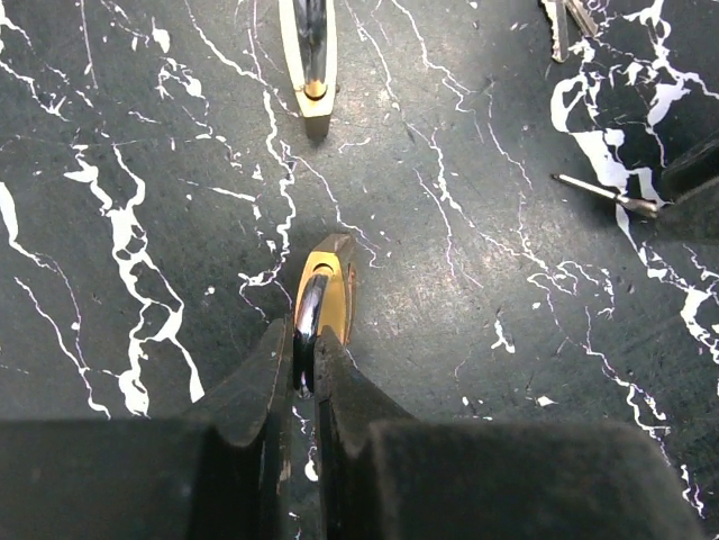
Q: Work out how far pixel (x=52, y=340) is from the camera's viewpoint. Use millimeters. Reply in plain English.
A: The camera is separated from pixel (x=52, y=340) by 196mm.
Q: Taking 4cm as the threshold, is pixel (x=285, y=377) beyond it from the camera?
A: yes
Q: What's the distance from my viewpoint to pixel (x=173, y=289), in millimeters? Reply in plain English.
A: The distance between the lens and pixel (x=173, y=289) is 198mm.
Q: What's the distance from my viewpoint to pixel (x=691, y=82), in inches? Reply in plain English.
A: The distance from the camera to pixel (x=691, y=82) is 8.0in.
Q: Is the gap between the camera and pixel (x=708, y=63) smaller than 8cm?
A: no
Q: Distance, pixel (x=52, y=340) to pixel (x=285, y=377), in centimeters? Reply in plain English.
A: A string stretched from pixel (x=52, y=340) to pixel (x=285, y=377) would measure 15.1cm.
